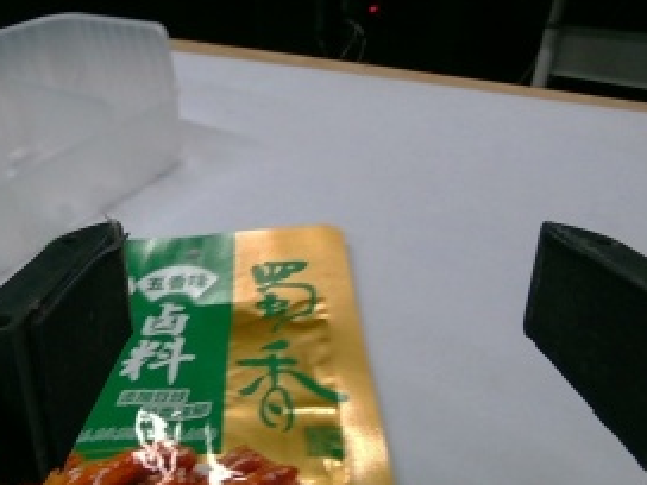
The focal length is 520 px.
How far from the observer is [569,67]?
1.570 metres

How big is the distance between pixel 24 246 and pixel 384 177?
0.224 metres

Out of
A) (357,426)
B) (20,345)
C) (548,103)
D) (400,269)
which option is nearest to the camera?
(20,345)

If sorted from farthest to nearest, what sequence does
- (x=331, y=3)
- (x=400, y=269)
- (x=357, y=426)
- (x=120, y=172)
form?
(x=331, y=3)
(x=120, y=172)
(x=400, y=269)
(x=357, y=426)

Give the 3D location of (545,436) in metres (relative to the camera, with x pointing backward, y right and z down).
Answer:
(-0.200, 0.082, 0.072)

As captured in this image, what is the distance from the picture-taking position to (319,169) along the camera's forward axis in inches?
14.06

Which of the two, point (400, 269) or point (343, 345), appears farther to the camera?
point (400, 269)

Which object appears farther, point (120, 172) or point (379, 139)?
point (379, 139)

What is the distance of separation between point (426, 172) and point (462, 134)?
0.065 metres

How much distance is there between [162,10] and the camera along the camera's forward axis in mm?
1435

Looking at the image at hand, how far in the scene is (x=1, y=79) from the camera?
35.7 centimetres

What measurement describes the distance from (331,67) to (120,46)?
244 millimetres

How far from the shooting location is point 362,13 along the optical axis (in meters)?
1.976

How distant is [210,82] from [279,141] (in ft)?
0.521

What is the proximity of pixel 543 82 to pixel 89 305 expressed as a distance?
173.9 centimetres

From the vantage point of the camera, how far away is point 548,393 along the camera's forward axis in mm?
214

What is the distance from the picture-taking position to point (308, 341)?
0.227m

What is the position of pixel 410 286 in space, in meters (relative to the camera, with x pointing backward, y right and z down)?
(-0.264, 0.043, 0.022)

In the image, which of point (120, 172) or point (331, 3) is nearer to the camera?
point (120, 172)

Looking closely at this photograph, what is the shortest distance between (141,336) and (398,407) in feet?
0.375

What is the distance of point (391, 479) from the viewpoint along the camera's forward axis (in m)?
0.179

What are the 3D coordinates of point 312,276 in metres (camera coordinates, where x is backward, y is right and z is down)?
(-0.260, -0.006, 0.017)

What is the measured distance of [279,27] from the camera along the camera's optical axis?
5.293 feet
